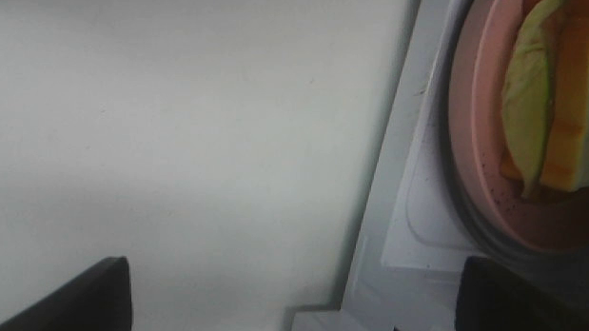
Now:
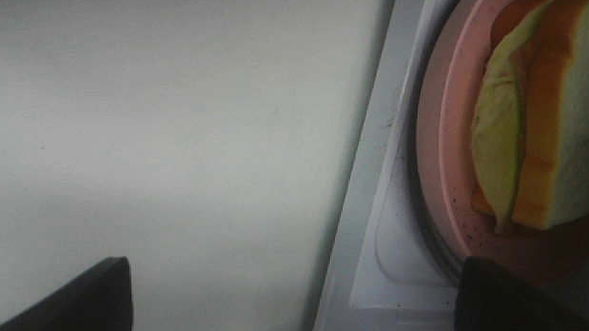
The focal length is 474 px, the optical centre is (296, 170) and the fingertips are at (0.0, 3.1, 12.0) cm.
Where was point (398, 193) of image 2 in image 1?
[429, 159]
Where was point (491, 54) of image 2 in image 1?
[522, 22]
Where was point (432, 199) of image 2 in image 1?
[463, 161]
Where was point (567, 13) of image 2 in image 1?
out of view
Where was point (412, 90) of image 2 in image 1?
[445, 59]
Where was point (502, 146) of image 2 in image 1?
[532, 112]
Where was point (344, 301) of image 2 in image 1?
[376, 259]
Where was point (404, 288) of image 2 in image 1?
[433, 250]
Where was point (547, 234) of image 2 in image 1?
[574, 197]
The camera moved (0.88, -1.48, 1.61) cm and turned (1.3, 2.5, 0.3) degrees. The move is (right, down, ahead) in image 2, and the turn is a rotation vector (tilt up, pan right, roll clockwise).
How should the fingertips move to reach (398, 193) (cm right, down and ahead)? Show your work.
Match in image 1: (429, 159)
Lens distortion: small
Corrected for the turn = (429, 159) rotated by (-1.3, -2.5, -0.3) degrees = (407, 169)
Shift in y = 169 - 193 = -24 px
Pixels from centre = 169 - 170 = -1 px
Depth = (focal length * move down - pixels from centre * move ahead) / shift = (474 * (-1.48) - (-1) * 1.61) / (-24) = (-701.52 - (-1.61)) / (-24) = -699.91 / (-24) = 29.2 cm
Right of the camera = (x - centre x) * depth / focal length = (398 - 296) * 29.2 / 474 = 6.3 cm
Down from the camera = (y - centre y) * depth / focal length = (193 - 170) * 29.2 / 474 = 1.4 cm
From the fingertips = (right, down, depth) - fingertips = (6.3, 1.4, 29.2) - (0.0, 3.1, 12.0) = (6.3, -1.7, 17.2) cm
Would closing now pinch that exact spot? no
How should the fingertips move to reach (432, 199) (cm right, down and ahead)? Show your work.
Match in image 1: (463, 161)
Lens distortion: small
Corrected for the turn = (463, 161) rotated by (-1.3, -2.5, -0.3) degrees = (440, 171)
Shift in y = 171 - 199 = -28 px
Pixels from centre = 171 - 170 = 1 px
Depth = (focal length * move down - pixels from centre * move ahead) / shift = (474 * (-1.48) - 1 * 1.61) / (-28) = (-701.52 - 1.61) / (-28) = -703.13 / (-28) = 25.1 cm
Right of the camera = (x - centre x) * depth / focal length = (432 - 296) * 25.1 / 474 = 7.2 cm
Down from the camera = (y - centre y) * depth / focal length = (199 - 170) * 25.1 / 474 = 1.5 cm
From the fingertips = (right, down, depth) - fingertips = (7.2, 1.5, 25.1) - (0.0, 3.1, 12.0) = (7.2, -1.6, 13.1) cm
Would closing now pinch that exact spot? no
